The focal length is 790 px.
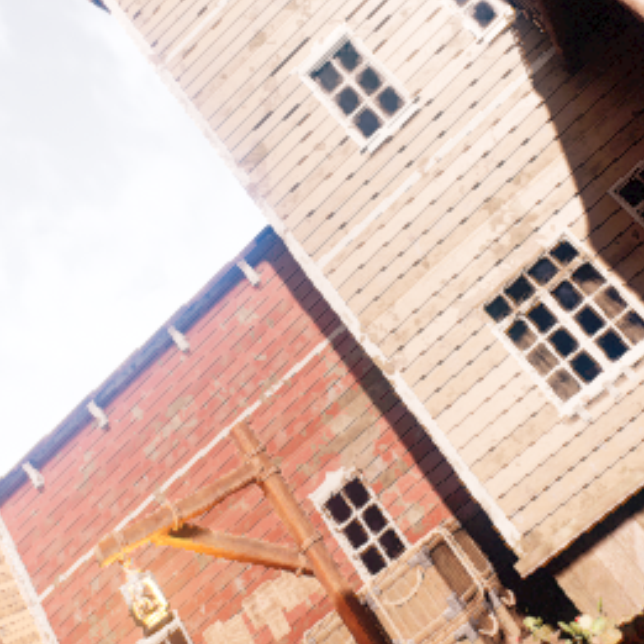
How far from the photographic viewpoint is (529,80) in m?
9.13

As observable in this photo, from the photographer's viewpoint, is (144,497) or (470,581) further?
(144,497)

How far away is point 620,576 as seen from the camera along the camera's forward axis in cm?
883

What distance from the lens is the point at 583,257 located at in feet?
29.1

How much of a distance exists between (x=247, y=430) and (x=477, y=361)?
10.8 ft

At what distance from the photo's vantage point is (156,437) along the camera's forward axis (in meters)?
14.4

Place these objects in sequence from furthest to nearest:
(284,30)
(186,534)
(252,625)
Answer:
(252,625) > (284,30) > (186,534)

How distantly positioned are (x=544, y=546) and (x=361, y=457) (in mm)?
4377

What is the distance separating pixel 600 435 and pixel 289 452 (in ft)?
19.2

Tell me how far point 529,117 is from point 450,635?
243 inches

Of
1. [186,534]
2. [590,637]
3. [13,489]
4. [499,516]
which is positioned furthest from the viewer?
[13,489]

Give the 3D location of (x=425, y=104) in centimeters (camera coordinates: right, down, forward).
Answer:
(130, -277, 961)

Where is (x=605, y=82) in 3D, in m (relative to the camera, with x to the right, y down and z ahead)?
(3.27, -2.79, 8.79)

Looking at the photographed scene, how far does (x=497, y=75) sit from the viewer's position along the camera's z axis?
926 centimetres

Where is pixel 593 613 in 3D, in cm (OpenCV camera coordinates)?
(279, 287, 893)

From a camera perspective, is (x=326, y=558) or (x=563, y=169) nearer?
(x=326, y=558)

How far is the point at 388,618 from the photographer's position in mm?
10486

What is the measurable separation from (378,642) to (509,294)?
4.25 metres

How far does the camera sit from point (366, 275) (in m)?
9.87

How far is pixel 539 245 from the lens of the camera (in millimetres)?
9058

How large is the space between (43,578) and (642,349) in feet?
37.8

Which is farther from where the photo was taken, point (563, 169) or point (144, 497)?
point (144, 497)

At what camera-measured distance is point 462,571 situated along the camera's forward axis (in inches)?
437
